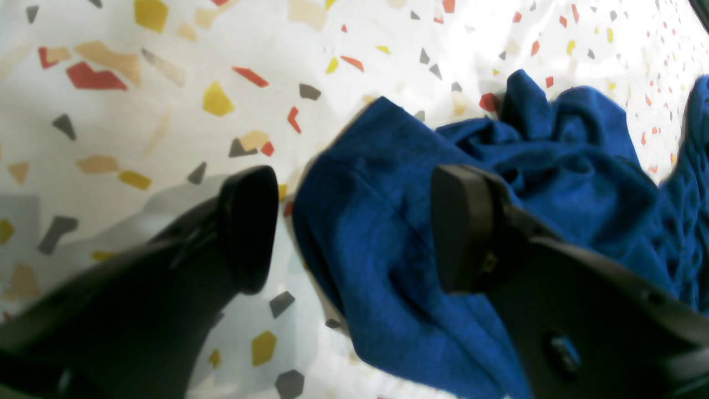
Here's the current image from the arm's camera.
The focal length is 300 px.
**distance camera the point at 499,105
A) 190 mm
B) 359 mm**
A

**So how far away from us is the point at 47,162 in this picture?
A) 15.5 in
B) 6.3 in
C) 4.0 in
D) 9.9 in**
C

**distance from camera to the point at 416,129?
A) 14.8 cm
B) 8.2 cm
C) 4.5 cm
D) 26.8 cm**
A

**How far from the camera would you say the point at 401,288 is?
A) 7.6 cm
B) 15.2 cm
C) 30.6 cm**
B

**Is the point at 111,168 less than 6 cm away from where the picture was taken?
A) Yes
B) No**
B

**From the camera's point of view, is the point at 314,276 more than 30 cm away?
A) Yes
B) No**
B

